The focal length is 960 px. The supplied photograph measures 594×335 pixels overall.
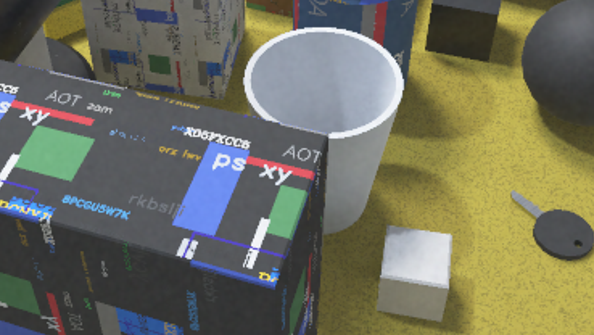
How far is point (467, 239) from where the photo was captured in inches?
19.16

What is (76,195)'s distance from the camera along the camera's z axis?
30.9 cm

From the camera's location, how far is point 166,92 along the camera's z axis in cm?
54.7

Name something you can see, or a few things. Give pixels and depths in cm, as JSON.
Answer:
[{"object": "cup", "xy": [330, 100], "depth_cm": 48.6}]

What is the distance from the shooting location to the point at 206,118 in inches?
13.08

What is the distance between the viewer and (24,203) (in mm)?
306

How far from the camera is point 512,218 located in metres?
0.50

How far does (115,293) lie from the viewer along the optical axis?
0.32 m
